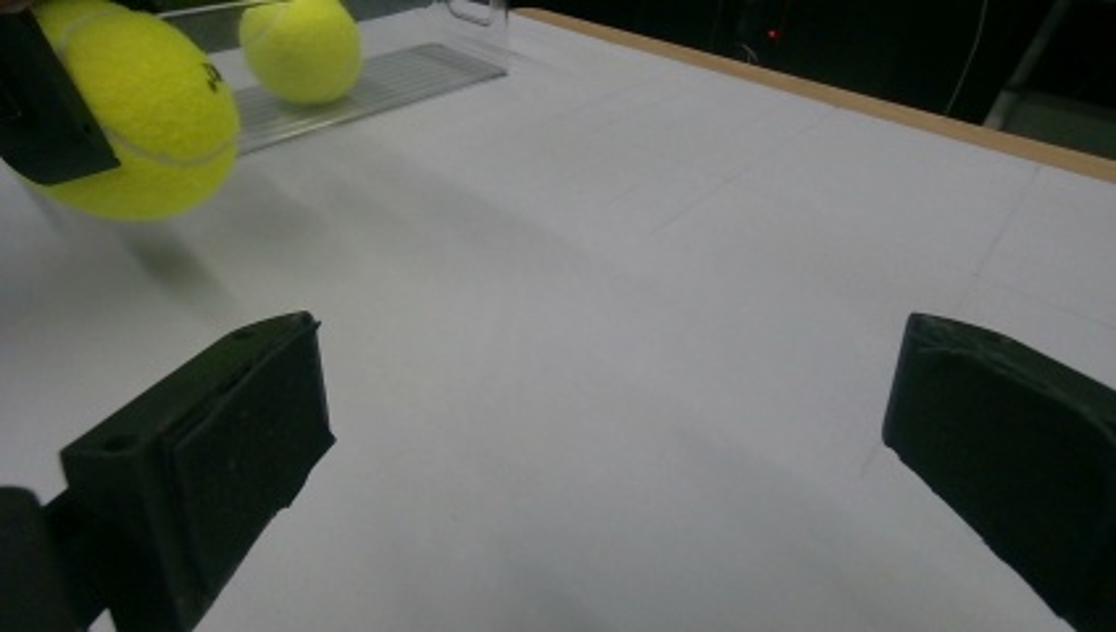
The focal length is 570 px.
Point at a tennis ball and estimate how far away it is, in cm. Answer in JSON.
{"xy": [301, 38], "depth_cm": 29.4}
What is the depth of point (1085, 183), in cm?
31.4
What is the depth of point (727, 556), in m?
0.146
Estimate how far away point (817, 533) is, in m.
0.152
